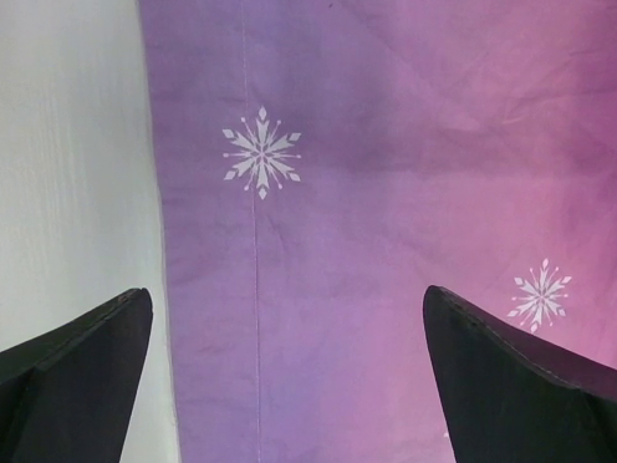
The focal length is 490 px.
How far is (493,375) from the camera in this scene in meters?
0.10

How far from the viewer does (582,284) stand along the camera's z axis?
0.949 feet

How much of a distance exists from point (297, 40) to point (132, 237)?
5.00 inches

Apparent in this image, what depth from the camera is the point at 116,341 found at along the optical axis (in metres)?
0.12

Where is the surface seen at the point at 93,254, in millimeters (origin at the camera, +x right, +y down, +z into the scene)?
(-111, 12, 244)

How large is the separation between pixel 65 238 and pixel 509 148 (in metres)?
0.23

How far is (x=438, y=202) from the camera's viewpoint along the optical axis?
0.26 metres

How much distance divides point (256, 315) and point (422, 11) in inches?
6.87

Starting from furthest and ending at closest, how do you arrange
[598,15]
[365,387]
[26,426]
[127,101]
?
[365,387] → [598,15] → [127,101] → [26,426]

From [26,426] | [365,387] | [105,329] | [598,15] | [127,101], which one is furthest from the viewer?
[365,387]

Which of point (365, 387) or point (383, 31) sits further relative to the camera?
point (365, 387)

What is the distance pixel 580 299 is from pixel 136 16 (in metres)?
0.28

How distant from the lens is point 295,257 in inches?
10.18

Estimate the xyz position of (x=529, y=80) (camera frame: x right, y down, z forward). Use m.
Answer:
(0.111, -0.076, 0.251)

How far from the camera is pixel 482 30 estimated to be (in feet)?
0.79

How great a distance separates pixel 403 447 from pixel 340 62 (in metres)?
0.23

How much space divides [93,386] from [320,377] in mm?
194

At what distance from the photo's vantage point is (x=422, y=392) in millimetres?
298

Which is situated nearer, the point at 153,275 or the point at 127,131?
the point at 127,131

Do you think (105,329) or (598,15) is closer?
(105,329)

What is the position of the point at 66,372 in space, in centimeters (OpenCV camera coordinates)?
(-4.7, 2.8, 9.2)

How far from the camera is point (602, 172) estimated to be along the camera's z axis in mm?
268

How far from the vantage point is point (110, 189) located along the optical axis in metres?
0.24
